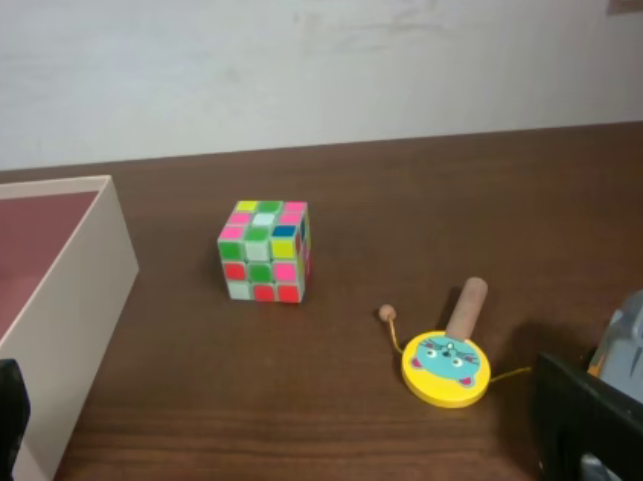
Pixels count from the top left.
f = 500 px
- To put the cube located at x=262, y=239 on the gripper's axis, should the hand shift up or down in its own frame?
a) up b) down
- b
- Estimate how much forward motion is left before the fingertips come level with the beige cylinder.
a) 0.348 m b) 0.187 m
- b
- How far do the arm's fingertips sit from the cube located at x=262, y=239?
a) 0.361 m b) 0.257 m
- b
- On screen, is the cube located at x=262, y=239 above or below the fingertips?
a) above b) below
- a
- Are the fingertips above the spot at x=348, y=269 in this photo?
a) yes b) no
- b
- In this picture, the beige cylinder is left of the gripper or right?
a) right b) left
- a
